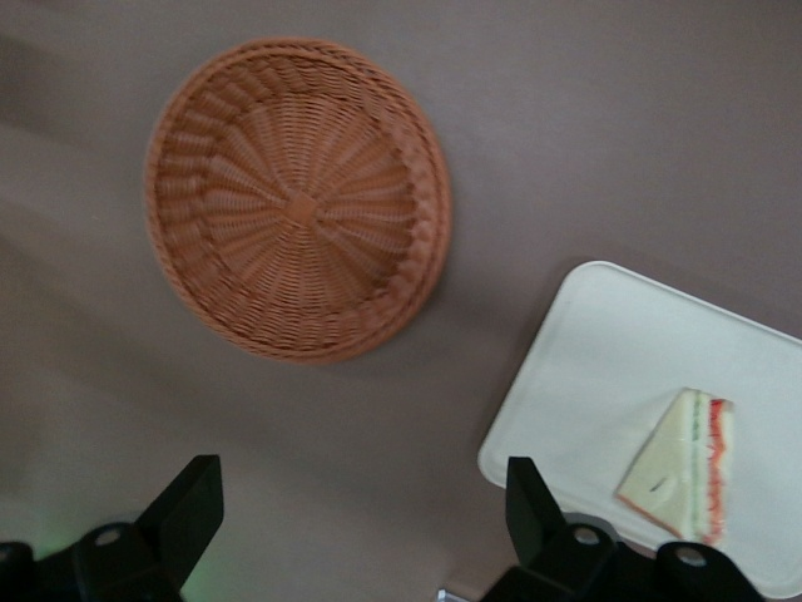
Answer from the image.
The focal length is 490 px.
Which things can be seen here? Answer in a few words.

Wicker basket, white tray, sandwich, black gripper fingers

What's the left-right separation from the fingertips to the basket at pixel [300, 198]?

Left 3.5 inches

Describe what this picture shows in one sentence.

A round brown wicker basket and a white tray holding a sandwich wedge sit on a grey surface, with black gripper fingers at the bottom edge.

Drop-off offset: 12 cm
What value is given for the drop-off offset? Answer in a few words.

12 cm

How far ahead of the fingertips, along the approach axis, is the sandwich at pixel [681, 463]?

11.1 inches

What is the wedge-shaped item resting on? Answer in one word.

Tray

